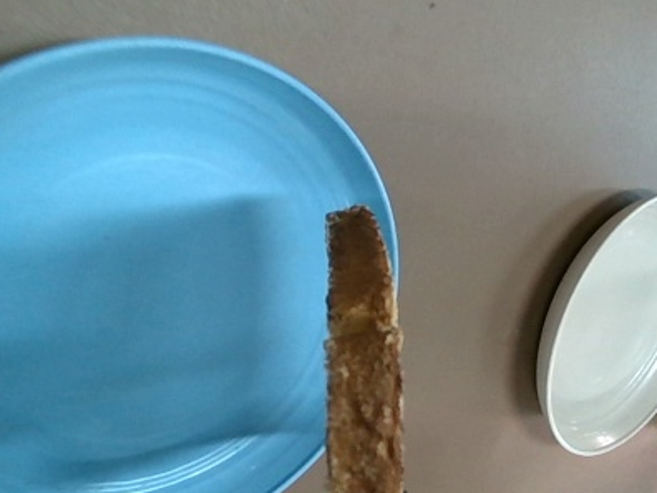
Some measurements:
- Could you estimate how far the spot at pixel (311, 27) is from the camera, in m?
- About 0.264 metres
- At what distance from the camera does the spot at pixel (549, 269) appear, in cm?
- About 39.3 centimetres
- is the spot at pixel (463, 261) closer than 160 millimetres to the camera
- Nope
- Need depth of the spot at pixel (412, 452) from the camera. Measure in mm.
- About 372 millimetres
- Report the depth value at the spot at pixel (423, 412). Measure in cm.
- About 36.7 centimetres
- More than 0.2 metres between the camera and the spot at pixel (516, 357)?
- Yep
